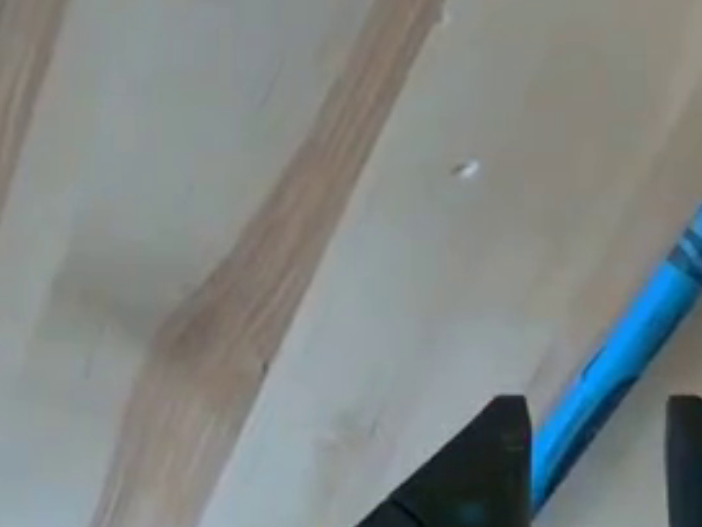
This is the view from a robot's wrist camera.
- the blue crayon at pixel (659, 319) → the spot at pixel (274, 300) length: 7.0 cm
- the spot at pixel (145, 481)/the spot at pixel (605, 37) closer to camera: the spot at pixel (605, 37)
- straight-line distance the spot at pixel (605, 37) to the spot at pixel (145, 481): 12.2 cm
- viewer distance to the blue crayon at pixel (659, 319): 13.7 cm
- the spot at pixel (140, 114) ↔ the spot at pixel (207, 195) distance: 1.8 cm
- estimated depth of the spot at pixel (140, 114): 15.9 cm
- the spot at pixel (274, 300) observed depth: 16.0 cm
- viewer distance to the spot at pixel (298, 24): 14.8 cm
